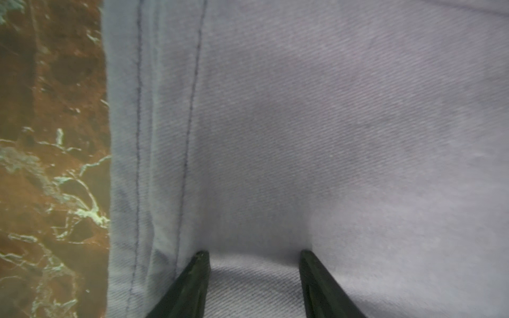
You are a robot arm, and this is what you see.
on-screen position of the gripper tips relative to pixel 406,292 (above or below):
above
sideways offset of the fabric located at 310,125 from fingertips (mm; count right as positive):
28
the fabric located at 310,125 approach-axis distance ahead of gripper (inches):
0.9
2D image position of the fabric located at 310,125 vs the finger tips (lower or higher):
higher
